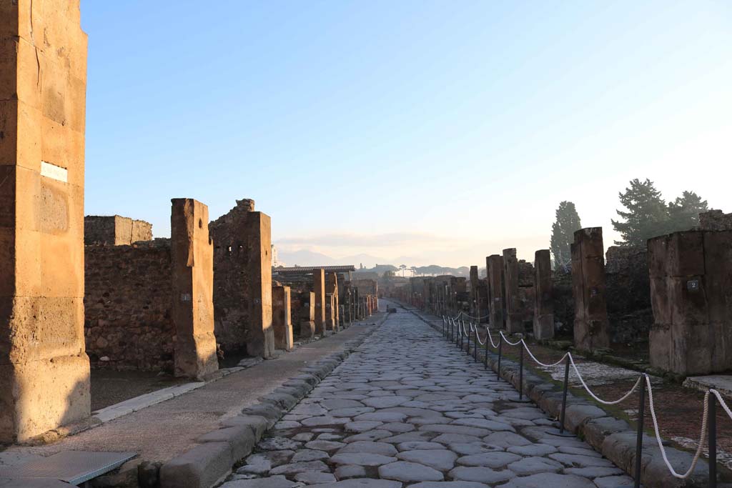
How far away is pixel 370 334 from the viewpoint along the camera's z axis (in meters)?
21.5

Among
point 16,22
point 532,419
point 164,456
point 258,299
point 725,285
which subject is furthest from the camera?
point 258,299

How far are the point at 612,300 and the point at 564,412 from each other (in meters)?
11.0

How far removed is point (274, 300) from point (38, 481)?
35.3 feet

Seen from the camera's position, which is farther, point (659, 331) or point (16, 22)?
point (659, 331)

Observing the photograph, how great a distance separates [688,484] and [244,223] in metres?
11.0

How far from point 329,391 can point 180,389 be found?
2.08m

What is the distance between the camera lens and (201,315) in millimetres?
9133

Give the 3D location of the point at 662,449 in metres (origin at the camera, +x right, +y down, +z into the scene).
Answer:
(1.80, 1.25, 3.52)

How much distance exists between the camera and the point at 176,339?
8.80 meters

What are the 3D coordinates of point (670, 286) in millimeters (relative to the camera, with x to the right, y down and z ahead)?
(4413, 610, 8359)

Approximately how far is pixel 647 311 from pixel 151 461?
13060 millimetres

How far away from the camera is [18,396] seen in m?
4.84

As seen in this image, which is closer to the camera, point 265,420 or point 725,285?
point 265,420

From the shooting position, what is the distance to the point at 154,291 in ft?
31.4

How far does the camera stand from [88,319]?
9.65 m

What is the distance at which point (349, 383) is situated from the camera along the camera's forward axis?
9.21 m

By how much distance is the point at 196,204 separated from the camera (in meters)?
9.17

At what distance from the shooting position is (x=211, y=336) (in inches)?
375

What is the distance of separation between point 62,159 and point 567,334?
13661 millimetres

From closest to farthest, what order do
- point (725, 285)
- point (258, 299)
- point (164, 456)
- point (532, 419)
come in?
point (164, 456) < point (532, 419) < point (725, 285) < point (258, 299)

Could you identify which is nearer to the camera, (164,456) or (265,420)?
(164,456)

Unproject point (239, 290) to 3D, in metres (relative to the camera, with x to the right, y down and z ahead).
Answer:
(-2.90, 1.06, 13.19)
